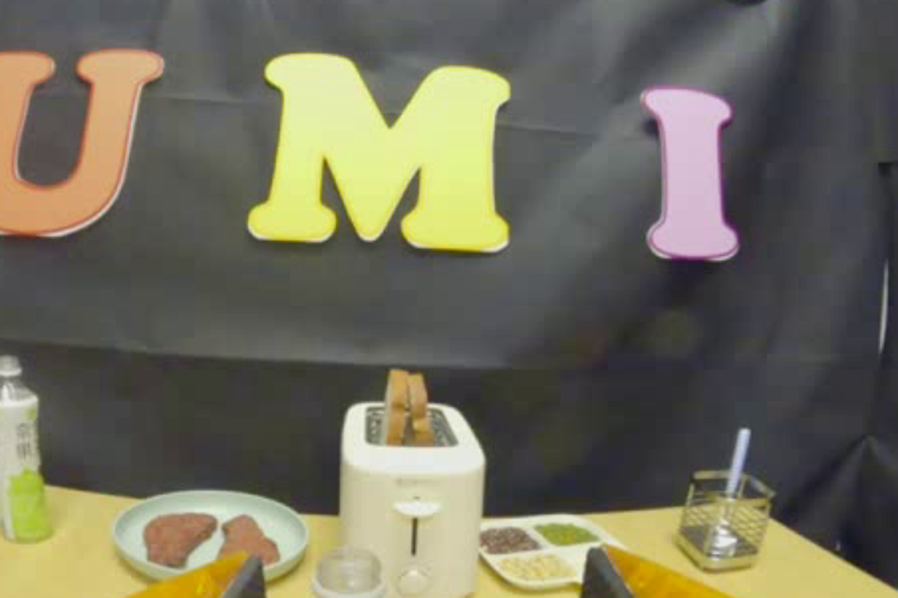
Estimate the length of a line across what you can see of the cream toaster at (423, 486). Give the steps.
True size ≈ 12.2 cm
Opposite edges: (340, 486), (483, 486)
Apparent size = 483 − 340 = 143 px
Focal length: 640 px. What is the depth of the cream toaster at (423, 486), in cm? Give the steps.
Distance from the camera = focal length × true size / apparent size = 640 × 12.2 / 143 = 54.6 cm
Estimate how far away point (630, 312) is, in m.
0.87
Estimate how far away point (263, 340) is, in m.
0.79
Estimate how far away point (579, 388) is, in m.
0.86
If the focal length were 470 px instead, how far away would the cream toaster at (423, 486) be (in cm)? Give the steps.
Distance from the camera = focal length × true size / apparent size = 470 × 12.2 / 143 = 40.1 cm
